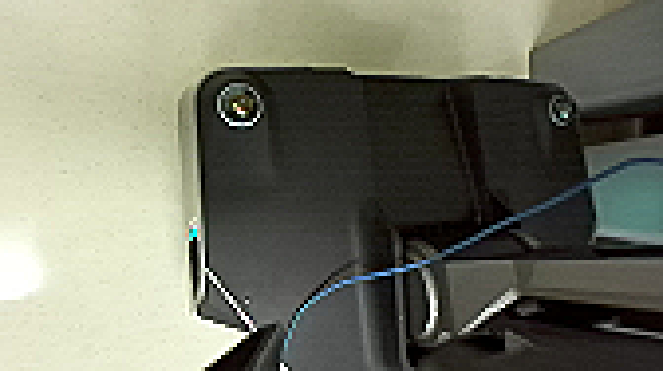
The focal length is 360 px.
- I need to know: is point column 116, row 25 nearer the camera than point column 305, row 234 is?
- Nope.
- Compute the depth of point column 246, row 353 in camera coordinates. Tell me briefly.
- The depth of point column 246, row 353 is 4.5 inches.
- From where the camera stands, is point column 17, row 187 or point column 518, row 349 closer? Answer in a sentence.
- Between point column 17, row 187 and point column 518, row 349, the lens is nearest to point column 518, row 349.
